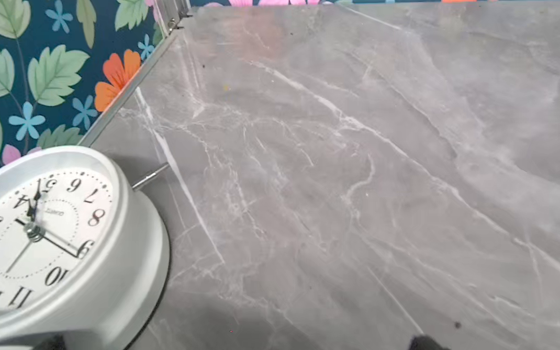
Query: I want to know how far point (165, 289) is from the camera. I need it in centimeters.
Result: 19.3 centimeters
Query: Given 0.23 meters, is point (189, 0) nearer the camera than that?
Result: No
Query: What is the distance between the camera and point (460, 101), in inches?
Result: 10.6 inches
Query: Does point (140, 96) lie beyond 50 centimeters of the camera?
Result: No
